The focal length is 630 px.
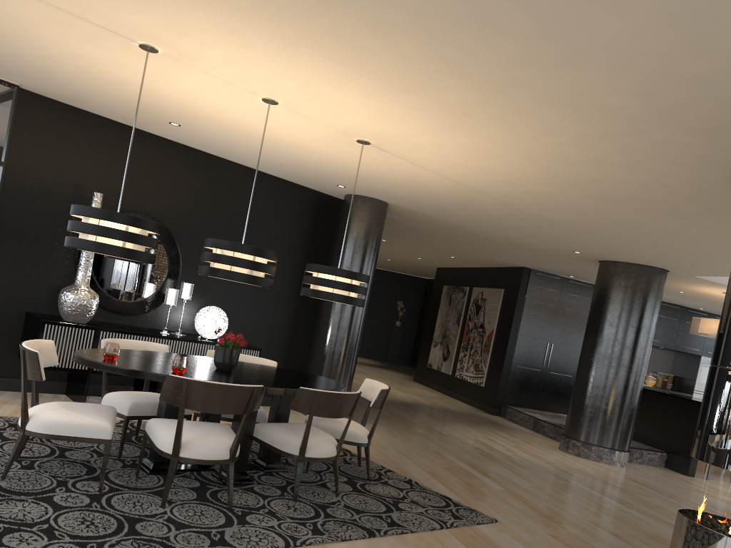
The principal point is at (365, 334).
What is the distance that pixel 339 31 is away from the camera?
3.15 meters

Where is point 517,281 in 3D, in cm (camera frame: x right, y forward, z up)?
(275, 1143, 96)

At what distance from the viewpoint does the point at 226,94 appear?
4.58 m

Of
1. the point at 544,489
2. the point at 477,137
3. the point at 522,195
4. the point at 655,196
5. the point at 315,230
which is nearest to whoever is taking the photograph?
the point at 477,137

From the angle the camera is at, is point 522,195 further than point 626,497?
No

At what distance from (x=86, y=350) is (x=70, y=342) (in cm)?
165

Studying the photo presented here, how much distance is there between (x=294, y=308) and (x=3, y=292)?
3.20 meters

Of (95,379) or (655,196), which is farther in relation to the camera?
(95,379)

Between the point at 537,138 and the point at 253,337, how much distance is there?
4382 mm

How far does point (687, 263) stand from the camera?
7.70 metres

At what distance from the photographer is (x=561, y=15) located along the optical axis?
2581 millimetres

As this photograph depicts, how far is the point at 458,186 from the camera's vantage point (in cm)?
603

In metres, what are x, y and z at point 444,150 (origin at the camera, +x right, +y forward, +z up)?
(0.61, 4.91, 1.43)

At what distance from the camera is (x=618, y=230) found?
21.5ft

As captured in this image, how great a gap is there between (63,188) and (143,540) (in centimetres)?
403

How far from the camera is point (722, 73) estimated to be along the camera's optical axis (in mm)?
2794

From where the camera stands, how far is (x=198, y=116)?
537 cm

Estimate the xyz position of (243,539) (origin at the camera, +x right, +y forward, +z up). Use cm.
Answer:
(-67, 349, -114)

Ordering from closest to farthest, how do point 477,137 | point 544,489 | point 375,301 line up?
point 477,137 < point 544,489 < point 375,301

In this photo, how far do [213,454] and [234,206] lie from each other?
3957 mm

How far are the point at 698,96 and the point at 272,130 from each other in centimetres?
335

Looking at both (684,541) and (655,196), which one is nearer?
(684,541)

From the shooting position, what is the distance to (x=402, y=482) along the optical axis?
5.38 m
